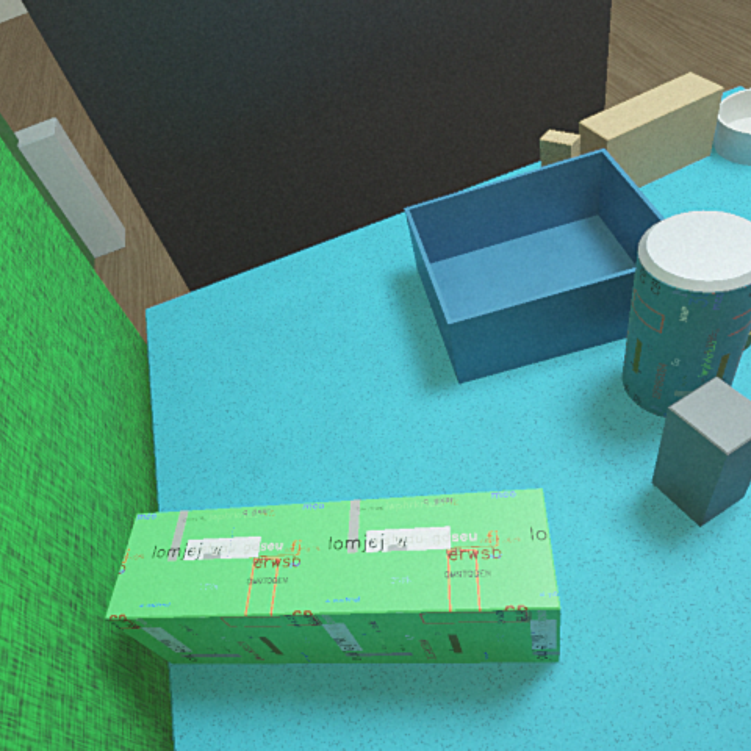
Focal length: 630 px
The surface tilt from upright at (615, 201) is 0°.
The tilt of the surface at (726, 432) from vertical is 90°.
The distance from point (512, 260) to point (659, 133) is 16.1 centimeters.
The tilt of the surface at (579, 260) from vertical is 90°.
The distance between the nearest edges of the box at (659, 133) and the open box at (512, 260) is 1.3 centimeters.
